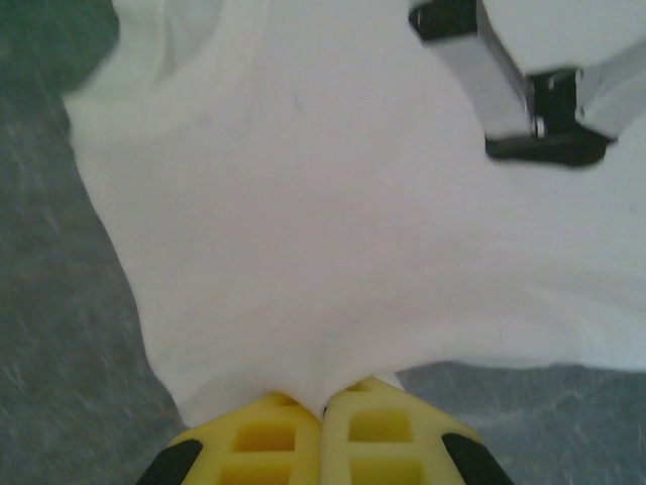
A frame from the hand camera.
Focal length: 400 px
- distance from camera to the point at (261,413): 0.072 meters.
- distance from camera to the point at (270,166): 0.228 meters.
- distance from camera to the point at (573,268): 0.231 meters.
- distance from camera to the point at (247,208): 0.226 meters.
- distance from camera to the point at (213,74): 0.228 meters.
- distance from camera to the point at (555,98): 0.235 meters.
